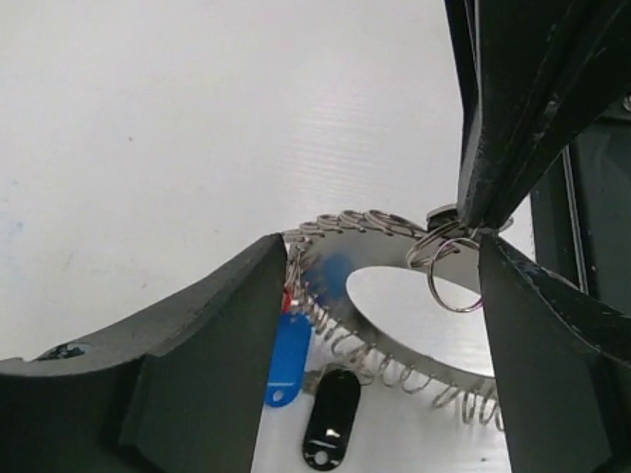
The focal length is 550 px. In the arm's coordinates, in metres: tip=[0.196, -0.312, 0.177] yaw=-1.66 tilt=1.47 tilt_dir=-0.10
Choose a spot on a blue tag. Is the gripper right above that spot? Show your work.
Blue tag: at (293, 330)
Spot straight below the gripper: (333, 388)
Gap right in the picture ~ -0.022 m
Gap up in the picture ~ 0.025 m
Picture right, in the arm's axes = (cos(yaw), sin(yaw)) = (cos(-1.66), sin(-1.66)) = (-0.089, -0.996)
Picture up, in the arm's axes = (-sin(yaw), cos(yaw)) = (0.996, -0.089)
Move = gap right * picture right + gap up * picture up = -0.022 * (-0.089, -0.996) + 0.025 * (0.996, -0.089) = (0.027, 0.020) m
Target = tip + move = (0.196, -0.312) + (0.027, 0.020) = (0.223, -0.292) m
Distance to move = sqrt(0.027**2 + 0.020**2) = 0.034 m
Lined up (within 0.02 m)? 0.034 >= 0.02, so no
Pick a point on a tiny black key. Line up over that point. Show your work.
Tiny black key: at (328, 432)
Spot straight below the gripper: (333, 388)
Gap right in the picture ~ -0.001 m
Gap up in the picture ~ -0.021 m
Picture right, in the arm's axes = (cos(yaw), sin(yaw)) = (cos(-1.66), sin(-1.66)) = (-0.089, -0.996)
Picture up, in the arm's axes = (-sin(yaw), cos(yaw)) = (0.996, -0.089)
Move = gap right * picture right + gap up * picture up = -0.001 * (-0.089, -0.996) + (-0.021) * (0.996, -0.089) = (-0.021, 0.003) m
Target = tip + move = (0.196, -0.312) + (-0.021, 0.003) = (0.175, -0.309) m
Distance to move = sqrt((-0.021)**2 + 0.003**2) = 0.021 m
Lined up before moving (within 0.02 m)? 0.021 >= 0.02, so no
